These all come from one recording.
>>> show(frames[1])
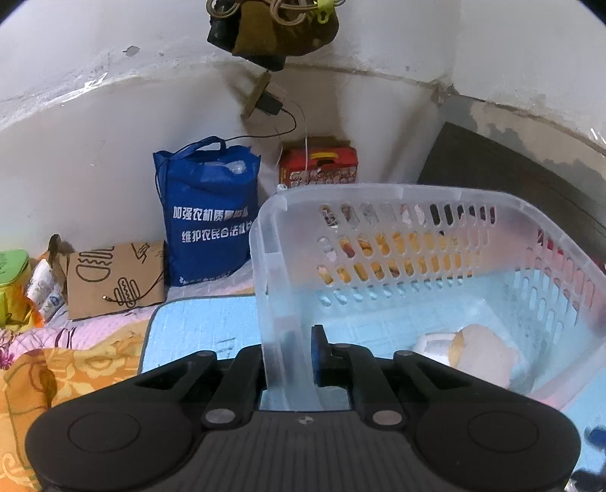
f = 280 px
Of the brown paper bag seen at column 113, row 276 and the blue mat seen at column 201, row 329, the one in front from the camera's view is the blue mat.
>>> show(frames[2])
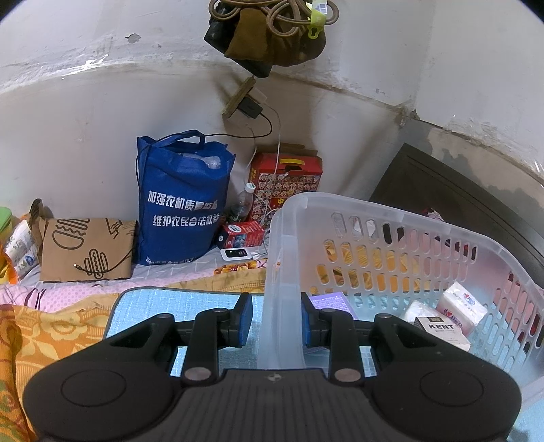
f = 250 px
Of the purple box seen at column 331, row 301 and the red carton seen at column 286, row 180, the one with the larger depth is the red carton.
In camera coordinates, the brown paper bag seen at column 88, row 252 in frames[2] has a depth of 22.9 in.
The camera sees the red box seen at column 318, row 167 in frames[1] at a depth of 32.4 in.
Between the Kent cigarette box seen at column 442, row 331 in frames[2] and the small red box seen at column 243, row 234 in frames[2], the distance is 27.5 in.
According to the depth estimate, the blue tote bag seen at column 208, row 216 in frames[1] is 24.9 in from the camera.
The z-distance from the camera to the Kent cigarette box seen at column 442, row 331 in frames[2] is 6.6 in.
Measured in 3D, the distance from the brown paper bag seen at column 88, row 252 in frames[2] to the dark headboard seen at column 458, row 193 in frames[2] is 51.8 in.
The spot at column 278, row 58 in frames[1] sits 19.9 in from the camera.
